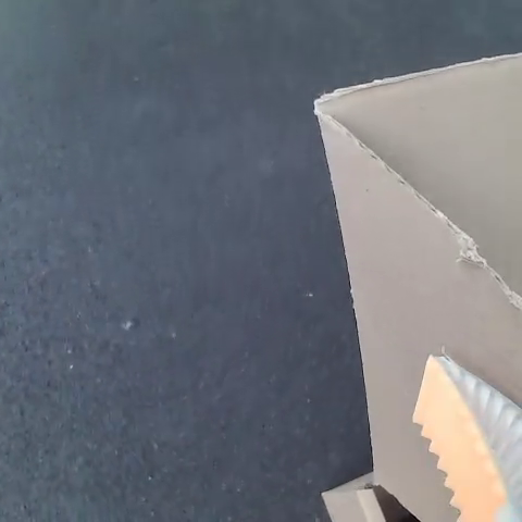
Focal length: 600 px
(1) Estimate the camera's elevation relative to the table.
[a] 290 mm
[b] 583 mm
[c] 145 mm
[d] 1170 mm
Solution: [a]
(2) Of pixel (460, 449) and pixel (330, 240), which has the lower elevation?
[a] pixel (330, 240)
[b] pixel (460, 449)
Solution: [a]
